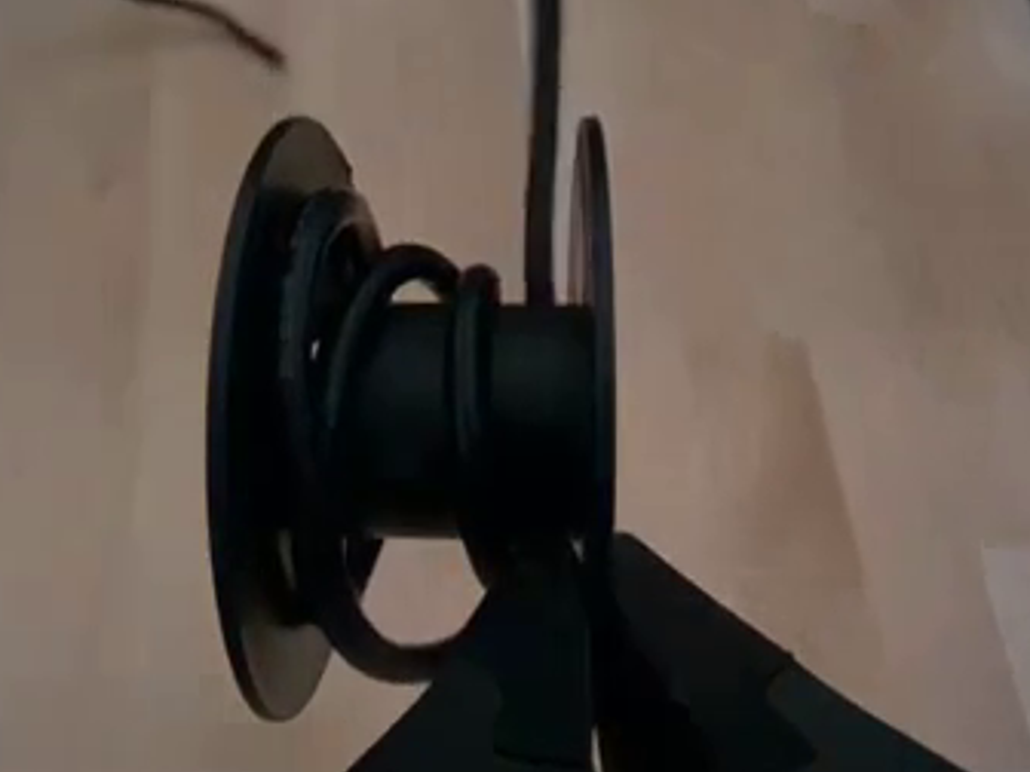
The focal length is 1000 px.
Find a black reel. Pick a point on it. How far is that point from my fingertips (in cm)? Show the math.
Where the fingertips would meet: pixel (592, 574), depth ≈ 11.0 cm
Black reel: pixel (409, 412), depth ≈ 11.1 cm
Forward = object depth - fingertip depth = 11.1 - 11.0 = 0.1 cm
Right of the fingertips ≈ -2.0 cm
Down from the fingertips ≈ -1.8 cm
Straight-line distance = √(forward² + right² + down²) = √(0.1² + (-2.0)² + (-1.8)²) = 2.7 cm
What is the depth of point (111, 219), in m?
0.306
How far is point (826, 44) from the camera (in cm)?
40.8
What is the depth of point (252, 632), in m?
0.104
